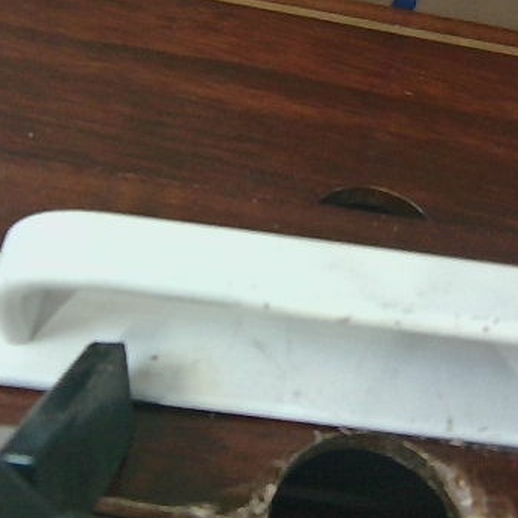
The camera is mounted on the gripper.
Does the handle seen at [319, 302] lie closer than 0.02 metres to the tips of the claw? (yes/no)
no

